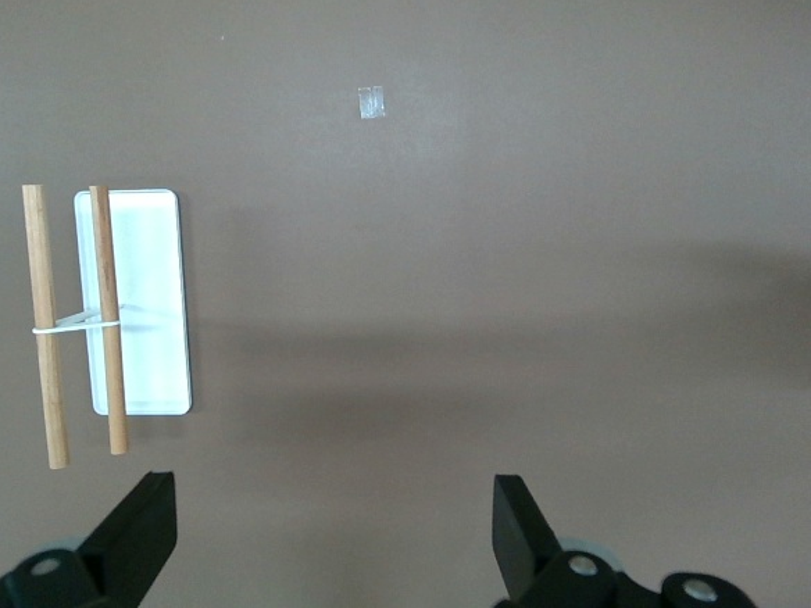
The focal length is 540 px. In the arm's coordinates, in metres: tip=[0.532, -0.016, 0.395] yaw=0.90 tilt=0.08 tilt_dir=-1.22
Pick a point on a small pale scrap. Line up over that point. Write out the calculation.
Small pale scrap: pixel (371, 95)
Going straight down, the gripper lands at: (377, 280)
Offset right in the image ≈ -0.002 m
Offset up in the image ≈ 0.186 m
Image right, in the arm's axes = (cos(yaw), sin(yaw)) = (cos(0.90), sin(0.90)) = (0.622, 0.783)
Image up, in the arm's axes = (-sin(yaw), cos(yaw)) = (-0.783, 0.622)
Move = offset right × image right + offset up × image up = -0.002 × (0.622, 0.783) + 0.186 × (-0.783, 0.622) = (-0.147, 0.114) m
Goal = tip + move = (0.532, -0.016) + (-0.147, 0.114) = (0.385, 0.098) m
Length of the move = √((-0.147)² + 0.114²) = 0.186 m
Lined up to begin with (within 0.02 m)? 0.186 ≥ 0.02, so no
